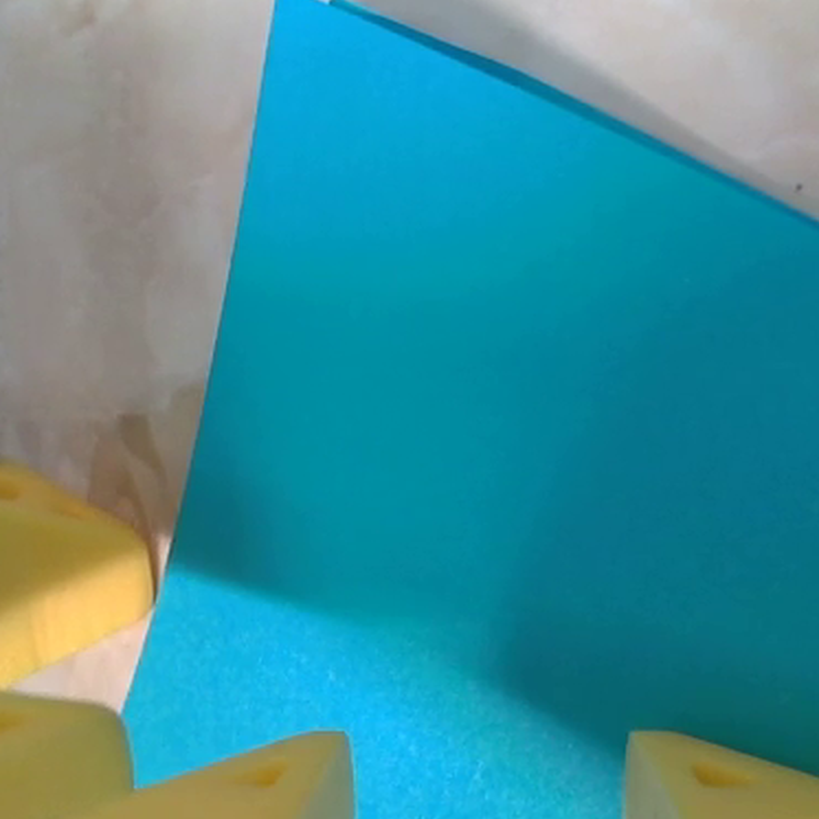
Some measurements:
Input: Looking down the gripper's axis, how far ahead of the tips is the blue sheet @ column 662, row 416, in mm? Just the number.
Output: 10
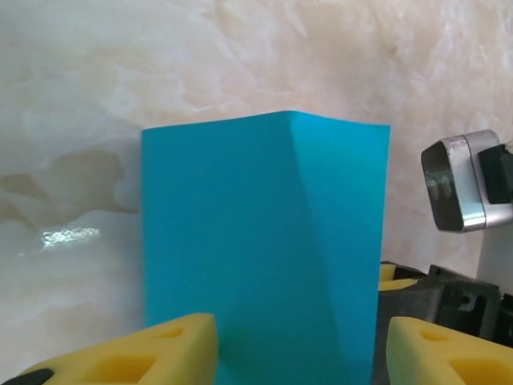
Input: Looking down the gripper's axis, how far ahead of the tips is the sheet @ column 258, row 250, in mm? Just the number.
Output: 12
